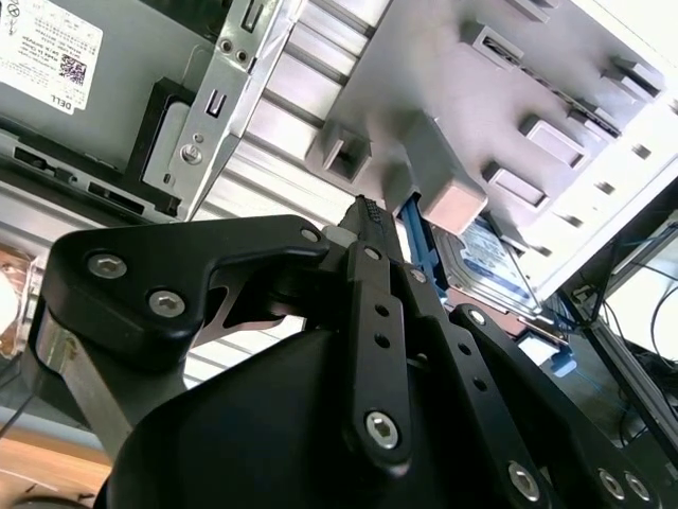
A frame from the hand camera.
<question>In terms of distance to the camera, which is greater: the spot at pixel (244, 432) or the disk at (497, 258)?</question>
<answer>It would be the disk at (497, 258).</answer>
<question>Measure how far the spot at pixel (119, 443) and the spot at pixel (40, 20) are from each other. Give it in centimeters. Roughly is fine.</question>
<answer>I'd say 18 cm.</answer>
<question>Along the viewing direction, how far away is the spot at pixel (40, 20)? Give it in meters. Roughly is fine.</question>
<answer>0.17 m, roughly.</answer>
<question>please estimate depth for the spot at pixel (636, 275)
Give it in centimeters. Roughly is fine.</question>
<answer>Roughly 126 cm from the viewpoint.</answer>
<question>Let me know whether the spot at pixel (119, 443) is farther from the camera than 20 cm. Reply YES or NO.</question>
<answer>NO</answer>
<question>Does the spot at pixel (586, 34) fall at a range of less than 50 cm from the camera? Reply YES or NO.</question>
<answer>YES</answer>
